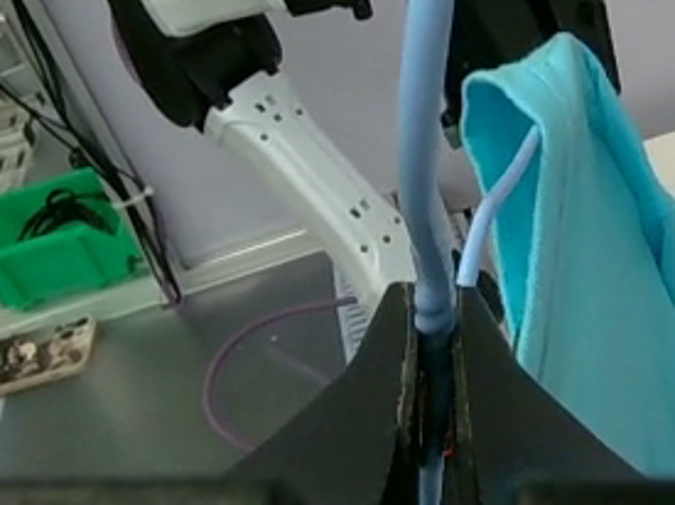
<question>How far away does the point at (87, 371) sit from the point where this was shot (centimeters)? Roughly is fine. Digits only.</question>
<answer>98</answer>
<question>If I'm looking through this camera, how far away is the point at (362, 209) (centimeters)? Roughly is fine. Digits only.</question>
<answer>70</answer>
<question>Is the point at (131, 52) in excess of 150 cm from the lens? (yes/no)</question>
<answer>no</answer>
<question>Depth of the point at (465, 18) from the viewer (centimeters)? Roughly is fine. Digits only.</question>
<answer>35</answer>
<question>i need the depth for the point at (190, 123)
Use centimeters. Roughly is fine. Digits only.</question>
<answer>70</answer>
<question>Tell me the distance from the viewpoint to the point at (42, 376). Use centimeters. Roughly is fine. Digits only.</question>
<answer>98</answer>
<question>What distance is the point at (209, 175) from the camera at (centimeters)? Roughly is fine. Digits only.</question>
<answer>98</answer>
